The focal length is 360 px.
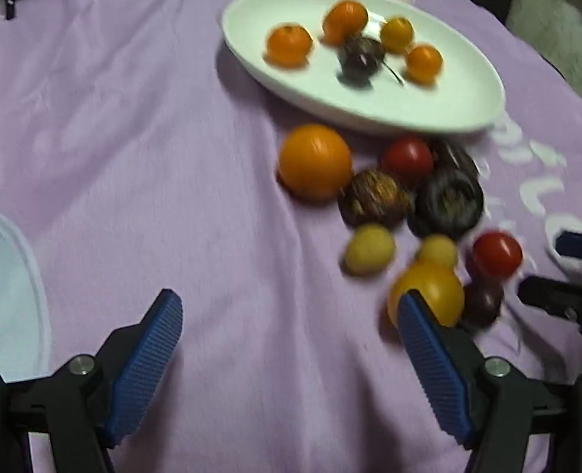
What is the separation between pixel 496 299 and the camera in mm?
158

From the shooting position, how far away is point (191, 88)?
244 mm

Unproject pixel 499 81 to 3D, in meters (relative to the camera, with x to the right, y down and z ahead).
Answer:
(0.191, -0.135, 0.268)

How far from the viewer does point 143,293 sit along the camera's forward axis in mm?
156

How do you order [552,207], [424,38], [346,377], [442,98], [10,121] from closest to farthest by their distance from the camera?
1. [346,377]
2. [10,121]
3. [552,207]
4. [442,98]
5. [424,38]

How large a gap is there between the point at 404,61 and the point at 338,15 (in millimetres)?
78

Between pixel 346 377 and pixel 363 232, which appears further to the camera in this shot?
pixel 363 232

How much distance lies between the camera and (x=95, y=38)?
270mm

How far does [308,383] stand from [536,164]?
26.8 centimetres

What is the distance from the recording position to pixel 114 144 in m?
0.202

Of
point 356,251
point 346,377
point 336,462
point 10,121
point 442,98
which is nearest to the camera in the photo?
point 336,462

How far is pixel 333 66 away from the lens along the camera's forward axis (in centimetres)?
28.2

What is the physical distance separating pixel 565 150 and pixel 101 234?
1.312 ft

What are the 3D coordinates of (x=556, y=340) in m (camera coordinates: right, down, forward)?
(0.158, 0.067, 0.168)

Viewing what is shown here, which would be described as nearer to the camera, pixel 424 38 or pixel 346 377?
pixel 346 377

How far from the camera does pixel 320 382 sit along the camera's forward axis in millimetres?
145

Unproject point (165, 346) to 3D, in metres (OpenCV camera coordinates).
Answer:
(-0.038, 0.035, 0.104)

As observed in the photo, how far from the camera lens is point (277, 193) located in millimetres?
198

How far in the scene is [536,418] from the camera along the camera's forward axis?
6.2 centimetres

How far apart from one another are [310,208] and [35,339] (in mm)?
157

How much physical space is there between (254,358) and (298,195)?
0.298 ft

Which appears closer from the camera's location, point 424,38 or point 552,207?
point 552,207

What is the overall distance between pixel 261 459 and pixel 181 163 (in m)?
0.161
